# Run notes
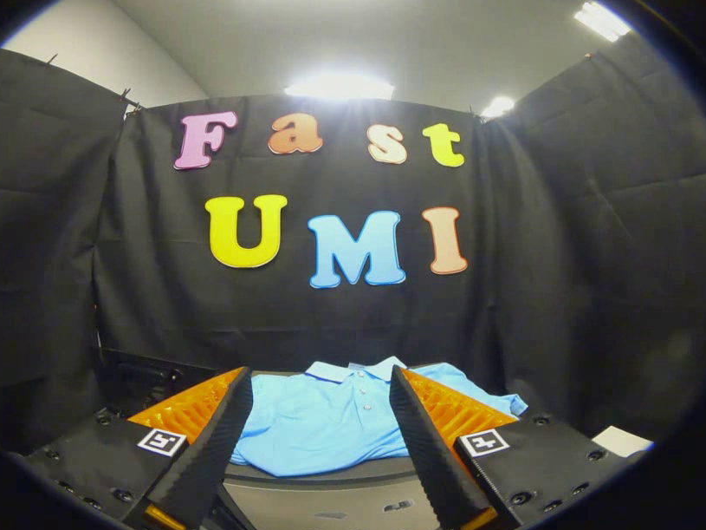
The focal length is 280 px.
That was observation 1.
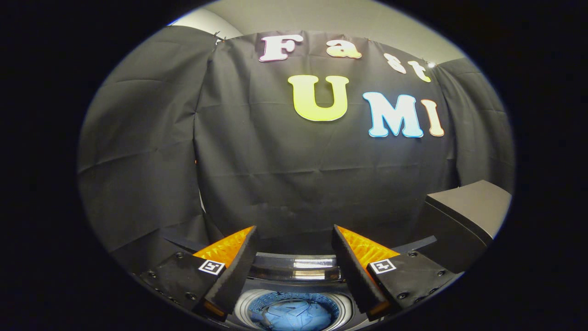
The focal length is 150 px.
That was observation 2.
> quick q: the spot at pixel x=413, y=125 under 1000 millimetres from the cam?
yes
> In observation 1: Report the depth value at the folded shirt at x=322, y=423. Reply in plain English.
From the look of it, the folded shirt at x=322, y=423 is 300 millimetres from the camera.
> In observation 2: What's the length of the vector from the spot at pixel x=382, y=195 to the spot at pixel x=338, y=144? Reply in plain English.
The distance from the spot at pixel x=382, y=195 to the spot at pixel x=338, y=144 is 404 millimetres.
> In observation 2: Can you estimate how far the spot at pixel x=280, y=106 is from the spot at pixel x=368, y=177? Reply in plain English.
The segment joining the spot at pixel x=368, y=177 and the spot at pixel x=280, y=106 has a length of 608 millimetres.
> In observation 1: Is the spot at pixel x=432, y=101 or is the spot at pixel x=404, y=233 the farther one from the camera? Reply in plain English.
Between the spot at pixel x=404, y=233 and the spot at pixel x=432, y=101, the one that lies farther from the camera is the spot at pixel x=432, y=101.
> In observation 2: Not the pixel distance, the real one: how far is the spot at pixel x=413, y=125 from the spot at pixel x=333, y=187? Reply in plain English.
Going straight from the spot at pixel x=413, y=125 to the spot at pixel x=333, y=187 covers 634 millimetres.
